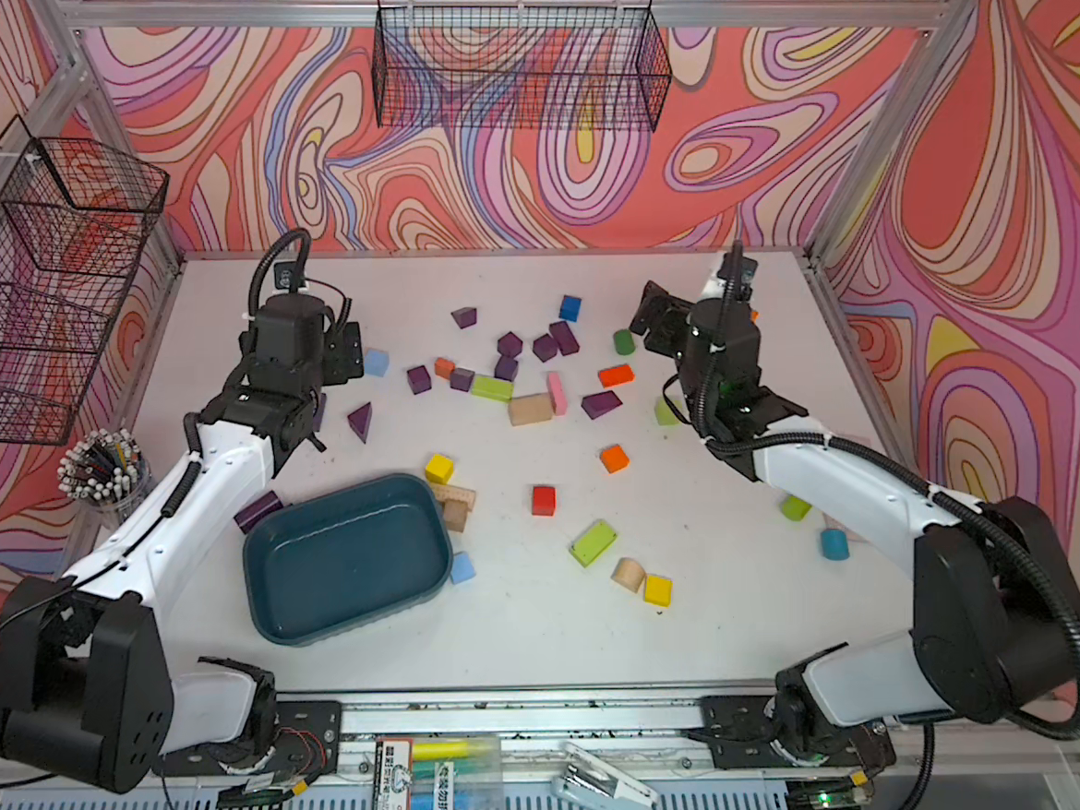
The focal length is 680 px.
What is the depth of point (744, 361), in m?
0.657
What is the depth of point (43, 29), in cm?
89.7
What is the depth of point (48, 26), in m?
0.896
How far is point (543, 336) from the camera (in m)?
1.082
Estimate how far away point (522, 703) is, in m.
0.785
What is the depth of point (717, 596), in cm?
85.6
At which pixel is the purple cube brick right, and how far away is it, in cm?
(566, 340), 109.6 cm
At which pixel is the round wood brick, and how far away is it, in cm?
(629, 572), 86.1 cm
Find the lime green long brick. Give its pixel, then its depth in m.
(500, 390), 1.039 m
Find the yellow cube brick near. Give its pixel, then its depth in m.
(658, 591), 0.853 m
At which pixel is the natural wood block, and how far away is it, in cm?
(526, 410), 101.7 cm
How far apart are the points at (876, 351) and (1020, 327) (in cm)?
30.0
